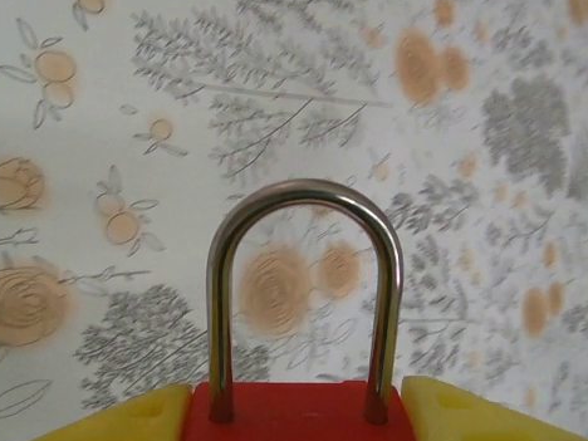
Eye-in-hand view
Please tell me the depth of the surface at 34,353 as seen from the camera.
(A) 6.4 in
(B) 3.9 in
A
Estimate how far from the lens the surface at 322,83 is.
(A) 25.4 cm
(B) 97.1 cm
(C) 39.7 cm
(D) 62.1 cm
A
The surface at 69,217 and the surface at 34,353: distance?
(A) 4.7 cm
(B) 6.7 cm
A
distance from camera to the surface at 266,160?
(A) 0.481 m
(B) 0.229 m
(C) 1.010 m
B
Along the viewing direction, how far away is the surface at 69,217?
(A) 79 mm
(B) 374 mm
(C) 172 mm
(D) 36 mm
C
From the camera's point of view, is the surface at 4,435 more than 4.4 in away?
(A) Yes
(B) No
A
